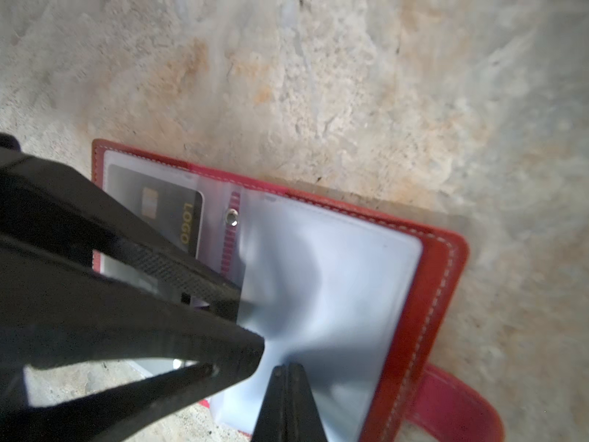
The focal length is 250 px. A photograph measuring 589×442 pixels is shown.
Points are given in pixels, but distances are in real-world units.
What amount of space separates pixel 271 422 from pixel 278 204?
63 mm

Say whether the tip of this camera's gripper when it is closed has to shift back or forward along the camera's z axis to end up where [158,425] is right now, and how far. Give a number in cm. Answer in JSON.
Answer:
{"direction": "forward", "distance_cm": 4.1}

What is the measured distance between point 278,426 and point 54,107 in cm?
18.8

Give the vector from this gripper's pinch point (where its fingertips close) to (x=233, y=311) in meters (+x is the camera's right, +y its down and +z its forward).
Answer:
(-0.020, -0.024, 0.003)

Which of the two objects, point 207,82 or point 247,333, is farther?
point 207,82

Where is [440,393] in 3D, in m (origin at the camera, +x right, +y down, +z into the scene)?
(0.048, 0.053, 0.080)

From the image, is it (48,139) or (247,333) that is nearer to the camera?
(247,333)

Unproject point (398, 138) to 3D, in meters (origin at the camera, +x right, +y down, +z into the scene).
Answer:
(0.032, -0.024, 0.080)

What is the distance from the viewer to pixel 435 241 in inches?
3.07

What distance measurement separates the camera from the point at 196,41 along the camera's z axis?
104 mm

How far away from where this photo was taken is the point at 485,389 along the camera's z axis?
76 mm

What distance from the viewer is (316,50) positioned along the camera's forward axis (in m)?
0.087

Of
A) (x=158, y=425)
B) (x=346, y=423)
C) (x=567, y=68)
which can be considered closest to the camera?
(x=567, y=68)

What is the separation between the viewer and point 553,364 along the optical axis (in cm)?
7.0

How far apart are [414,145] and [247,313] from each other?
0.083 m

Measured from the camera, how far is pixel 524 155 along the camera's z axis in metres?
0.070

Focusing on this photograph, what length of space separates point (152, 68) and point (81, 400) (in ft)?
0.396

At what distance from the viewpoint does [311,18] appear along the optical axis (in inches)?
3.43

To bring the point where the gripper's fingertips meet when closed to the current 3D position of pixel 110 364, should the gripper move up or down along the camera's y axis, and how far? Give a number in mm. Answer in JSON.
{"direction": "down", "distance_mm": 25}

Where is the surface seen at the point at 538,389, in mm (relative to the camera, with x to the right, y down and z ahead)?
(71, 46, 71)

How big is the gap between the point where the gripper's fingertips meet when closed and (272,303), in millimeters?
27

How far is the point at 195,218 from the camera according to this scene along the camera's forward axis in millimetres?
102

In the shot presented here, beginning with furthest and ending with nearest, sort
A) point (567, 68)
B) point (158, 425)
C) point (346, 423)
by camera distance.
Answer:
point (158, 425) → point (346, 423) → point (567, 68)

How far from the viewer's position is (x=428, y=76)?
0.077 meters

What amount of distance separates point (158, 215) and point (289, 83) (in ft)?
0.239

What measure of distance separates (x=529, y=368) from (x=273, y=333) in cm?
8.1
